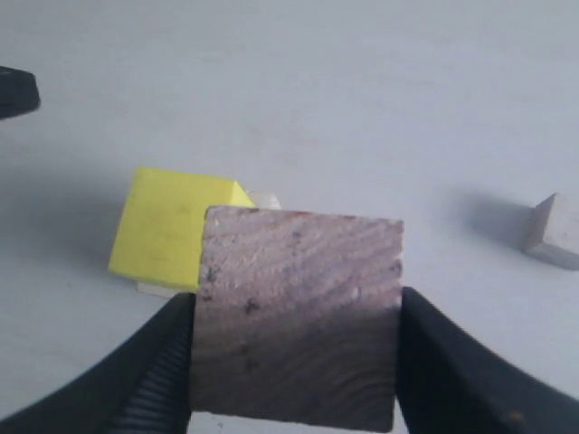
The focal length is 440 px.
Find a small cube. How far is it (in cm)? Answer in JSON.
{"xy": [552, 241], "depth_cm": 31.1}
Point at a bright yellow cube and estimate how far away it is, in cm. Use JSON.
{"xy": [157, 248], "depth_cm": 23.7}
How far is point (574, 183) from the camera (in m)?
0.358
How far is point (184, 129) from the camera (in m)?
0.413
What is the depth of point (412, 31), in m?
0.416
